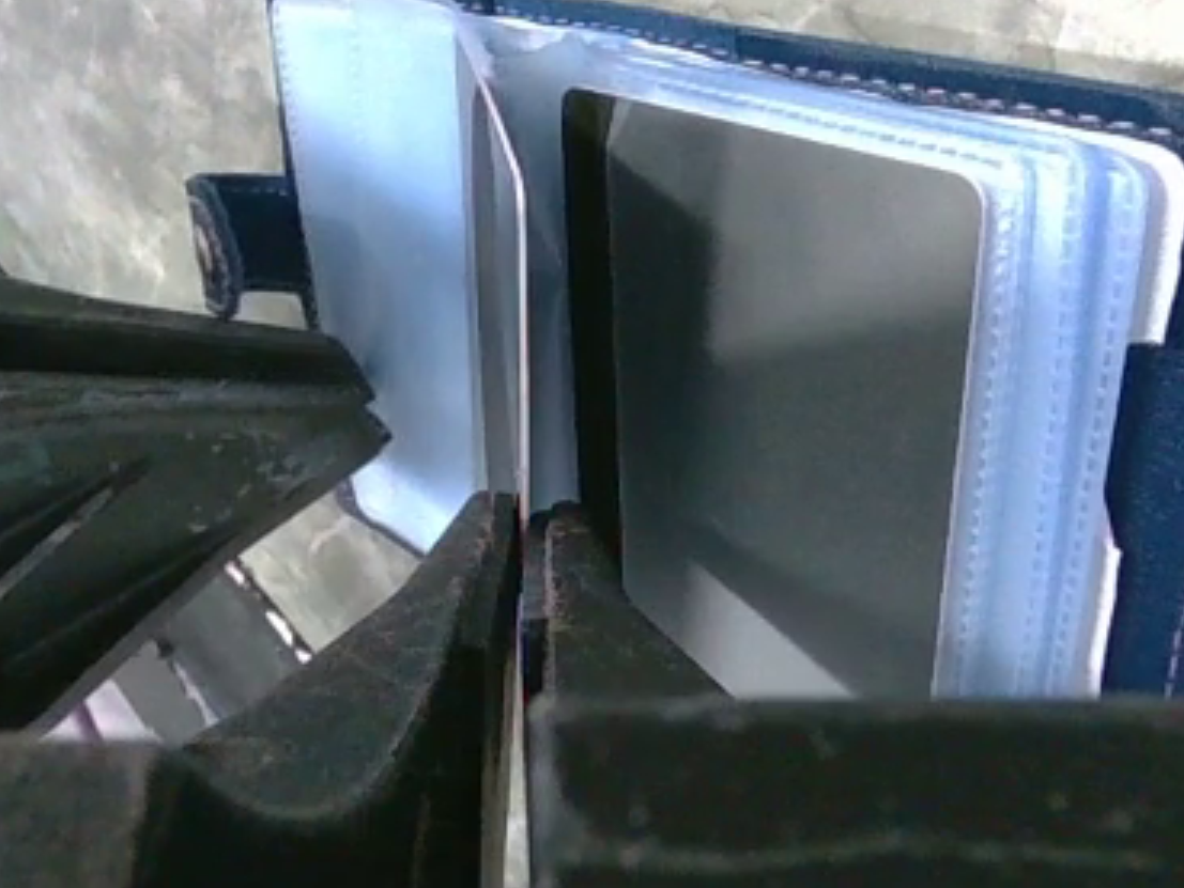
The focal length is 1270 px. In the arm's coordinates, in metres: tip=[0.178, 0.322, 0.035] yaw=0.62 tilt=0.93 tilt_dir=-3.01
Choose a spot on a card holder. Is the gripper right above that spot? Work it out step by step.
Card holder: pixel (1172, 463)
Spot straight below the gripper: (650, 462)
Error right in the image: about 0.060 m
Error up in the image: about 0.027 m
Image right, in the arm's axes = (cos(yaw), sin(yaw)) = (cos(0.62), sin(0.62)) = (0.814, 0.581)
Image up, in the arm's axes = (-sin(yaw), cos(yaw)) = (-0.581, 0.814)
Move = error right * image right + error up * image up = 0.060 * (0.814, 0.581) + 0.027 * (-0.581, 0.814) = (0.033, 0.057) m
Goal = tip + move = (0.178, 0.322) + (0.033, 0.057) = (0.211, 0.379) m
Distance to move = sqrt(0.033^2 + 0.057^2) = 0.066 m
Lined up (within 0.02 m)? 0.066 >= 0.02, so no
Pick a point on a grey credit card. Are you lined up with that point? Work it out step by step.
Grey credit card: pixel (771, 286)
Spot straight below the gripper: (650, 462)
Error right in the image: about 0.018 m
Error up in the image: about 0.031 m
Image right, in the arm's axes = (cos(yaw), sin(yaw)) = (cos(0.62), sin(0.62)) = (0.814, 0.581)
Image up, in the arm's axes = (-sin(yaw), cos(yaw)) = (-0.581, 0.814)
Move = error right * image right + error up * image up = 0.018 * (0.814, 0.581) + 0.031 * (-0.581, 0.814) = (-0.003, 0.036) m
Goal = tip + move = (0.178, 0.322) + (-0.003, 0.036) = (0.175, 0.358) m
Distance to move = sqrt((-0.003)^2 + 0.036^2) = 0.036 m
Lined up (within 0.02 m)? 0.036 >= 0.02, so no
